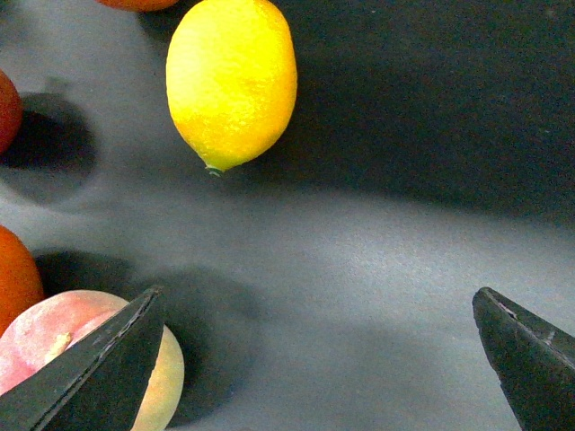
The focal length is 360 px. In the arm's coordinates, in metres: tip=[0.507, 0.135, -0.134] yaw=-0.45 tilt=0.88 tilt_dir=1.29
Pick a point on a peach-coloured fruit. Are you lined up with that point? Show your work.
Peach-coloured fruit: at (54, 341)
Going straight down, the gripper lands at: (335, 322)
Offset right in the image ≈ -0.112 m
Offset up in the image ≈ -0.013 m
Image right, in the arm's axes = (cos(yaw), sin(yaw)) = (cos(-0.45), sin(-0.45)) = (0.900, -0.435)
Image up, in the arm's axes = (-sin(yaw), cos(yaw)) = (0.435, 0.900)
Move = offset right * image right + offset up * image up = -0.112 * (0.900, -0.435) + (-0.013) * (0.435, 0.900) = (-0.106, 0.037) m
Goal = tip + move = (0.507, 0.135) + (-0.106, 0.037) = (0.401, 0.172) m
Length of the move = sqrt((-0.106)^2 + 0.037^2) = 0.112 m
Lined up (within 0.02 m)? 0.112 >= 0.02, so no
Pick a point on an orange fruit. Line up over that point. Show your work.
Orange fruit: at (13, 279)
Going straight down, the gripper lands at: (335, 322)
Offset right in the image ≈ -0.160 m
Offset up in the image ≈ 0.016 m
Image right, in the arm's axes = (cos(yaw), sin(yaw)) = (cos(-0.45), sin(-0.45)) = (0.900, -0.435)
Image up, in the arm's axes = (-sin(yaw), cos(yaw)) = (0.435, 0.900)
Move = offset right * image right + offset up * image up = -0.160 * (0.900, -0.435) + 0.016 * (0.435, 0.900) = (-0.137, 0.084) m
Goal = tip + move = (0.507, 0.135) + (-0.137, 0.084) = (0.370, 0.219) m
Length of the move = sqrt((-0.137)^2 + 0.084^2) = 0.161 m
Already lined up (within 0.02 m)? 0.161 >= 0.02, so no
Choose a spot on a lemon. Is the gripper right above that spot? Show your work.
Lemon: at (231, 81)
Going straight down, the gripper lands at: (335, 322)
Offset right in the image ≈ -0.038 m
Offset up in the image ≈ 0.096 m
Image right, in the arm's axes = (cos(yaw), sin(yaw)) = (cos(-0.45), sin(-0.45)) = (0.900, -0.435)
Image up, in the arm's axes = (-sin(yaw), cos(yaw)) = (0.435, 0.900)
Move = offset right * image right + offset up * image up = -0.038 * (0.900, -0.435) + 0.096 * (0.435, 0.900) = (0.008, 0.103) m
Goal = tip + move = (0.507, 0.135) + (0.008, 0.103) = (0.515, 0.238) m
Length of the move = sqrt(0.008^2 + 0.103^2) = 0.103 m
Lined up (within 0.02 m)? 0.103 >= 0.02, so no
